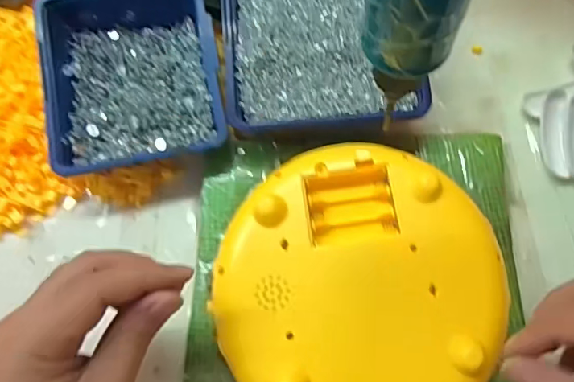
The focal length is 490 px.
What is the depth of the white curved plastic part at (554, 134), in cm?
38.2
